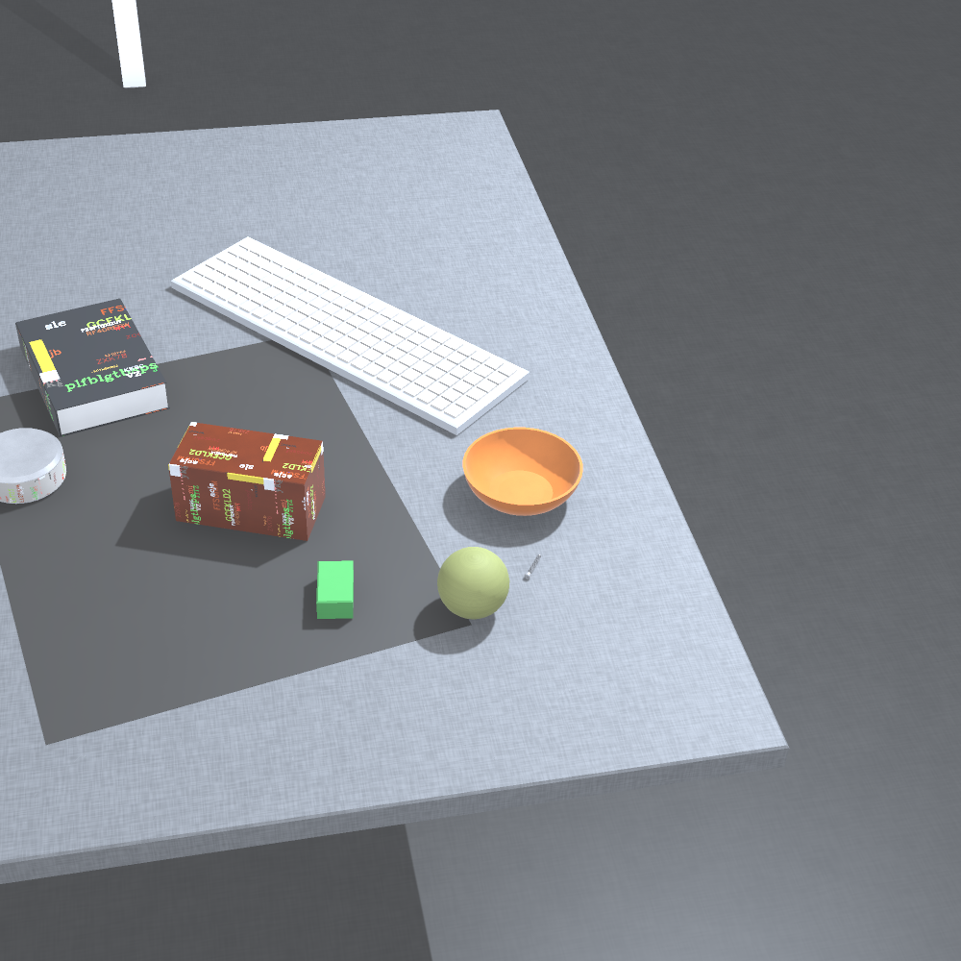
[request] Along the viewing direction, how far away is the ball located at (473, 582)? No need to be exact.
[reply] Around 1.3 metres.
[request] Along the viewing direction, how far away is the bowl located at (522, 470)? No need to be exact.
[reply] Around 1.5 metres.
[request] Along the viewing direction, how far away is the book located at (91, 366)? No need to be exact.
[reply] Around 1.6 metres.
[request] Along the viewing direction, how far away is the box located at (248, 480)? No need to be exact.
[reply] Around 1.4 metres.
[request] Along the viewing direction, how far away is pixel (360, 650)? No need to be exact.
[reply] Around 1.4 metres.
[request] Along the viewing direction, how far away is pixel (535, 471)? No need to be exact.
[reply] Around 1.5 metres.
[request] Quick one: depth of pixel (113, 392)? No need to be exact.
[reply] Around 1.6 metres.
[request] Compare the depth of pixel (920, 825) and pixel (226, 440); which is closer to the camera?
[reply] Pixel (226, 440).
